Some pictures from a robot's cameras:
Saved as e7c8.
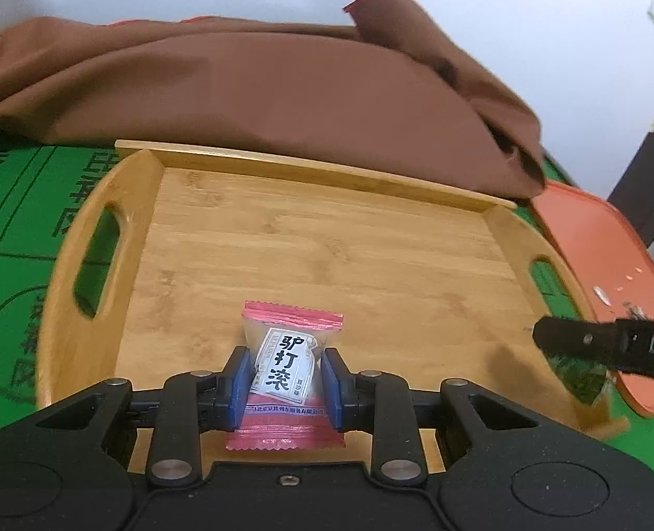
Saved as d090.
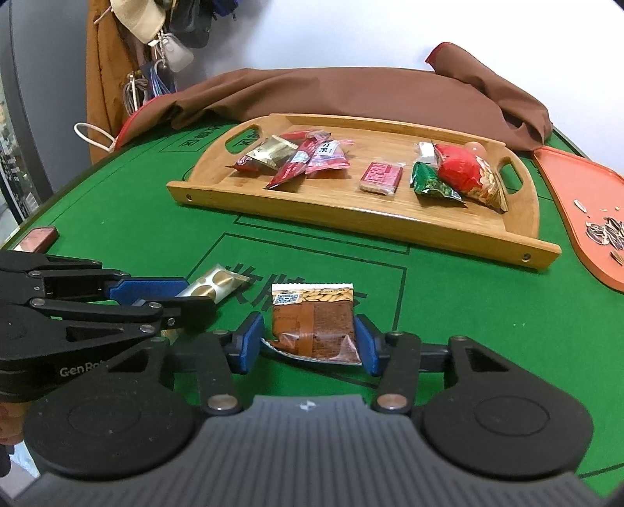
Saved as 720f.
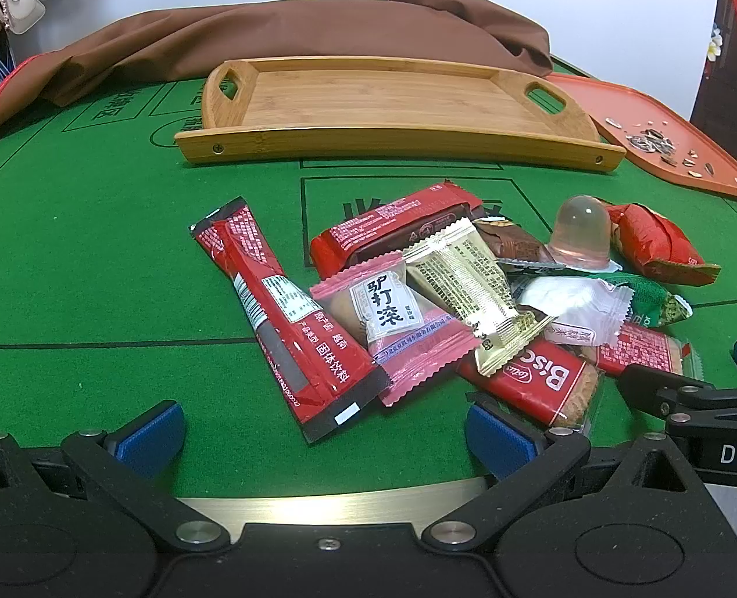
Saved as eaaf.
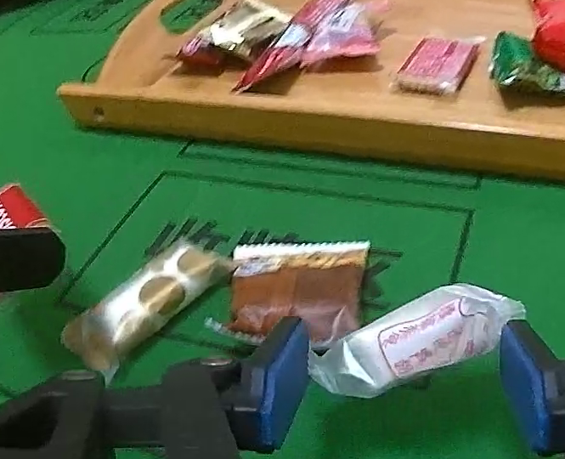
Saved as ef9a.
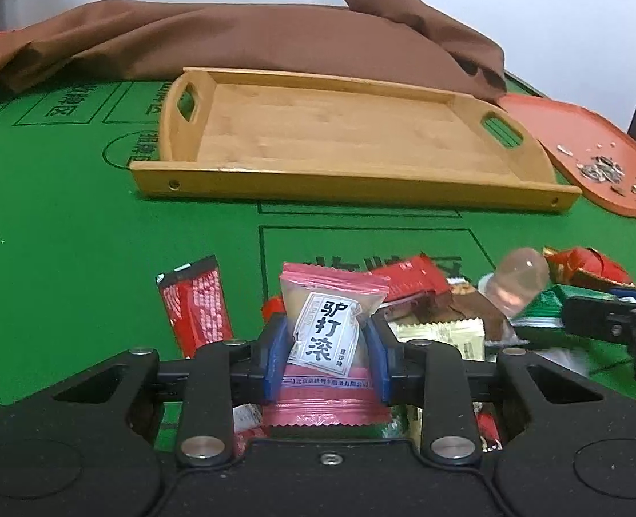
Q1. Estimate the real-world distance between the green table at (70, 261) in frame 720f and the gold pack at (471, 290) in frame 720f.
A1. 0.222 m

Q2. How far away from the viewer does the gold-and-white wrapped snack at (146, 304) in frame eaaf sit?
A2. 0.234 m

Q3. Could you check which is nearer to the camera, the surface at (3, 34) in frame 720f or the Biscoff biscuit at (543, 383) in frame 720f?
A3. The Biscoff biscuit at (543, 383) in frame 720f

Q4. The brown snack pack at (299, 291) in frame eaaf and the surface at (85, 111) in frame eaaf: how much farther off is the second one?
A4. 0.137 m

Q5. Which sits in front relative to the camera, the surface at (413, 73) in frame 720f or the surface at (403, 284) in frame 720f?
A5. The surface at (403, 284) in frame 720f

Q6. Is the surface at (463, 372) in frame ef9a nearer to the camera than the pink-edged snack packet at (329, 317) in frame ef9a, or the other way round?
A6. The surface at (463, 372) in frame ef9a

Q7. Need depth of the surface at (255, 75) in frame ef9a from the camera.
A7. 0.468 m

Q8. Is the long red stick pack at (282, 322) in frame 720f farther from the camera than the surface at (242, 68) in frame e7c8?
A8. No

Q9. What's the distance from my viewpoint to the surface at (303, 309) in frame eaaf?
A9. 0.215 m

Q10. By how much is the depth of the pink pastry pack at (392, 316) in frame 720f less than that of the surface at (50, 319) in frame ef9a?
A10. 0.030 m

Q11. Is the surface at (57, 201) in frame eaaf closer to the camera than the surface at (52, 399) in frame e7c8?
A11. No

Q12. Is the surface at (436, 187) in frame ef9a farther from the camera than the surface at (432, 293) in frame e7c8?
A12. Yes

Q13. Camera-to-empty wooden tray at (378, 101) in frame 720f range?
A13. 0.389 m

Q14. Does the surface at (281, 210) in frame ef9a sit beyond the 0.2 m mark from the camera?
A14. Yes

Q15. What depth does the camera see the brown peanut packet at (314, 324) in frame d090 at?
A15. 0.139 m

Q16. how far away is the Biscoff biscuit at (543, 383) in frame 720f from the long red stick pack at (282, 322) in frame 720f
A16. 0.108 m

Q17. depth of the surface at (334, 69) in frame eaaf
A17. 0.363 m

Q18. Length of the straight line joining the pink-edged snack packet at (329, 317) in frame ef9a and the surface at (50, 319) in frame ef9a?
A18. 0.153 m

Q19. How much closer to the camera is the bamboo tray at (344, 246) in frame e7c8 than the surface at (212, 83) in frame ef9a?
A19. 0.176 m

